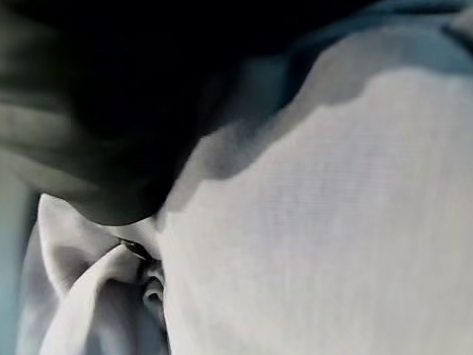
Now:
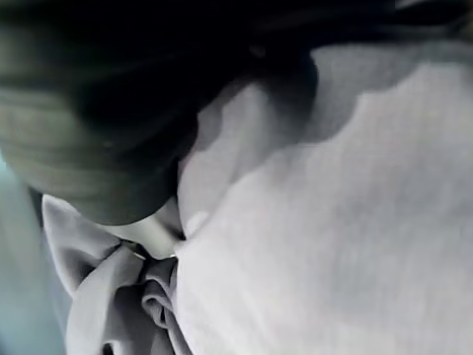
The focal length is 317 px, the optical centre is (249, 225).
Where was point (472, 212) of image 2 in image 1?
out of view
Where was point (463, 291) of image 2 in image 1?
out of view
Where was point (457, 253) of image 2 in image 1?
out of view
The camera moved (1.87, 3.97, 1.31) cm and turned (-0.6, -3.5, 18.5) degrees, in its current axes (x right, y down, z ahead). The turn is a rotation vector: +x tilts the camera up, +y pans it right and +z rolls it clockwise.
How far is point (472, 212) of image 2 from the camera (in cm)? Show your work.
Same point in image 1: out of view, so can't triangulate
Estimated depth ≈ 4.7 cm
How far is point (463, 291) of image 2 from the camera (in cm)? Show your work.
Same point in image 1: out of view, so can't triangulate
Estimated depth ≈ 4.8 cm
